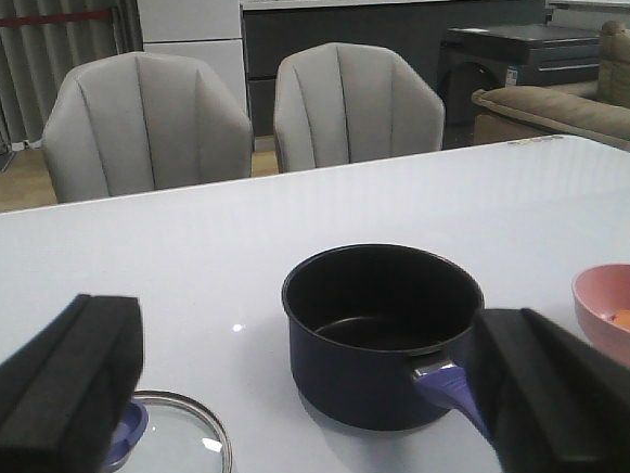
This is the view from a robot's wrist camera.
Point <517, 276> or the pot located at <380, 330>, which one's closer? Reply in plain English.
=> The pot located at <380, 330>, by the look of it.
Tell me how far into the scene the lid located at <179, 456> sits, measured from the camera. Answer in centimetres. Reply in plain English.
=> Roughly 41.5 cm from the viewpoint.
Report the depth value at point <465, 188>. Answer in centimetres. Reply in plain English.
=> 89.0 cm from the camera.
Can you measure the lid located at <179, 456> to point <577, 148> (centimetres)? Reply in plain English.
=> 96.0 cm
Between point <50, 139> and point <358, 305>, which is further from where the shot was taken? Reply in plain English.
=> Point <50, 139> is deeper.
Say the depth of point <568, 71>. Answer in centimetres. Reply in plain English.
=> Depth: 199.1 cm.
